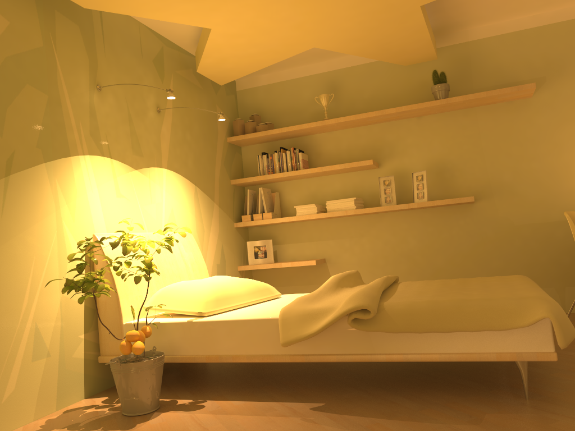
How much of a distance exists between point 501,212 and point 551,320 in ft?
7.69

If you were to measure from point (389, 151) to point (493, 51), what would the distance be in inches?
45.9

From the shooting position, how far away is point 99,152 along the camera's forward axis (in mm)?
2999

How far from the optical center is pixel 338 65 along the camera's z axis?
15.1 ft

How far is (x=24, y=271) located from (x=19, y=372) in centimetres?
47

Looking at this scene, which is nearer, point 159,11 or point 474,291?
point 474,291

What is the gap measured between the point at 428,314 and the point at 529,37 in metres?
3.00

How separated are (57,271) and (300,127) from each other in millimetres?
2466

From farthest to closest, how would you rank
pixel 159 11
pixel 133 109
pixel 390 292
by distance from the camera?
1. pixel 133 109
2. pixel 159 11
3. pixel 390 292

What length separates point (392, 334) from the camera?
7.25 feet

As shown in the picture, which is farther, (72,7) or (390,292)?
(72,7)

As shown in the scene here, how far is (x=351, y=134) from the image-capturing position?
14.9ft

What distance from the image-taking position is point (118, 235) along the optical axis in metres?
2.98

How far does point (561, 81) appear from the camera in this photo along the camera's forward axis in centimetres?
395

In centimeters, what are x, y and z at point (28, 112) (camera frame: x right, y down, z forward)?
(-132, -53, 254)

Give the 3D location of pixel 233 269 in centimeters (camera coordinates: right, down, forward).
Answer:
(-48, 49, 449)

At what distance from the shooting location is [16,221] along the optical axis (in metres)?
2.40

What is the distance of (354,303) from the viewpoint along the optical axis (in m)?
2.16

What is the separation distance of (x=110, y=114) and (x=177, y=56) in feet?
3.52

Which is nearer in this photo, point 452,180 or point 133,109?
point 133,109

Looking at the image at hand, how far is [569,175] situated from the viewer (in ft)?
12.8

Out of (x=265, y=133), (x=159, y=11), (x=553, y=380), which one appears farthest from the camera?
(x=265, y=133)

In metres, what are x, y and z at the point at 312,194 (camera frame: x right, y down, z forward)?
(0.23, -0.20, 4.65)
